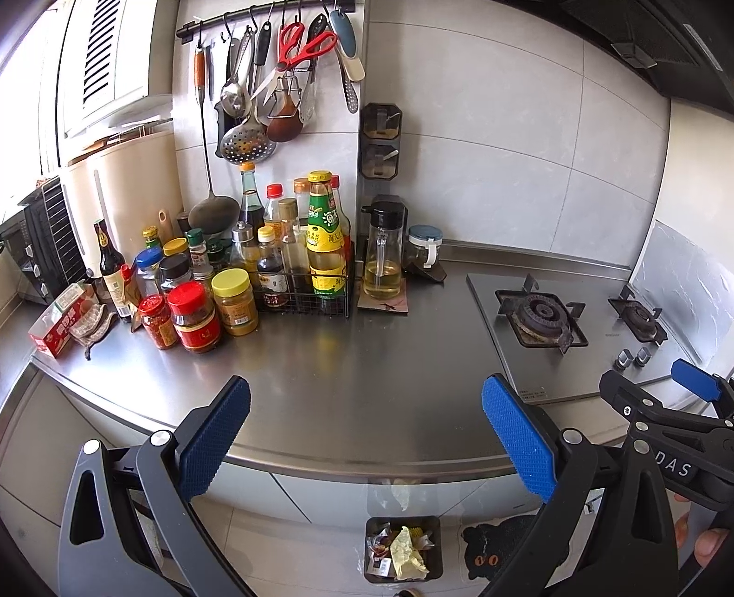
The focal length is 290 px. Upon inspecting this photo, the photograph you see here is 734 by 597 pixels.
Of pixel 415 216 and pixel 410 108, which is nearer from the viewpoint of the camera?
pixel 410 108

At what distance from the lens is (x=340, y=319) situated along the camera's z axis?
1.784 ft

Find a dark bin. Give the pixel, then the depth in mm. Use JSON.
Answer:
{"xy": [435, 528], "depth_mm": 568}

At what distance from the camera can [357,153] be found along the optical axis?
1.701 ft

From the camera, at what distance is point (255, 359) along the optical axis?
450mm

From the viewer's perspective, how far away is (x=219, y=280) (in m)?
0.450

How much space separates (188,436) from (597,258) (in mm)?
1108

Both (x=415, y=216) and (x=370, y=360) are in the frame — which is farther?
(x=415, y=216)

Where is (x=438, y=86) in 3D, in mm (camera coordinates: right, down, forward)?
(166, -494, 517)

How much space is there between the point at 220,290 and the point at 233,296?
0.082ft

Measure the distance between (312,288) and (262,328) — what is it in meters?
0.124

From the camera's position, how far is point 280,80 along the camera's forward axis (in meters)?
0.378

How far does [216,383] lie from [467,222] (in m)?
0.695

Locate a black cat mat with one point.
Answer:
(498, 546)

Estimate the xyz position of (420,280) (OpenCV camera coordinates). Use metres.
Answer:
(0.127, -0.043, 0.674)

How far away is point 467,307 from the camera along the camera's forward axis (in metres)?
0.593

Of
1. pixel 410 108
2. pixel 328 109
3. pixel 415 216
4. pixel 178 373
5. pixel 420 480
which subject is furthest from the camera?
pixel 415 216

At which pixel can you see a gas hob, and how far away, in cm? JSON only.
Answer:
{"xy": [544, 318], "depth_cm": 52.9}

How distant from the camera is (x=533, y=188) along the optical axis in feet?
2.112

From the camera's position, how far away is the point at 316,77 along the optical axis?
1.368ft
